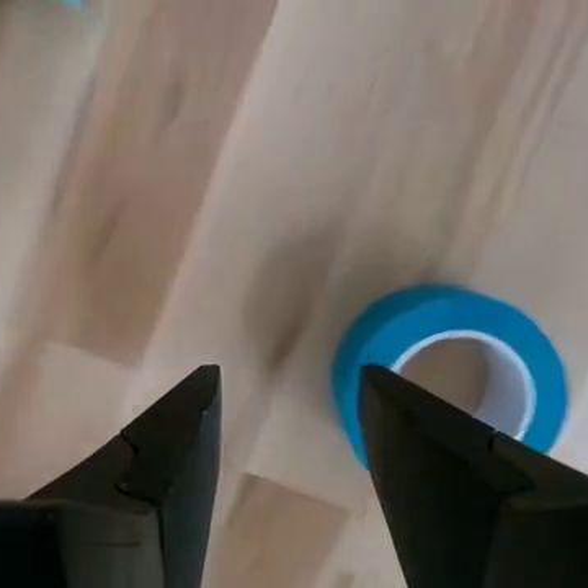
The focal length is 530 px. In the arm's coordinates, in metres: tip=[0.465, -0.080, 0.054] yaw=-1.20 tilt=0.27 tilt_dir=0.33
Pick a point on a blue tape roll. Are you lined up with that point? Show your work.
Blue tape roll: pixel (449, 379)
Where the gripper would land: (276, 338)
Gap right in the picture ≈ 0.056 m
Gap up in the picture ≈ -0.013 m
Picture right, in the arm's axes = (cos(yaw), sin(yaw)) = (cos(-1.20), sin(-1.20)) = (0.362, -0.932)
Picture up, in the arm's axes = (-sin(yaw), cos(yaw)) = (0.932, 0.362)
Move = gap right × picture right + gap up × picture up = 0.056 × (0.362, -0.932) + (-0.013) × (0.932, 0.362) = (0.008, -0.057) m
Goal = tip + move = (0.465, -0.080) + (0.008, -0.057) = (0.473, -0.137) m
Length of the move = √(0.008² + (-0.057)²) = 0.058 m
Lined up (within 0.02 m)? 0.058 ≥ 0.02, so no
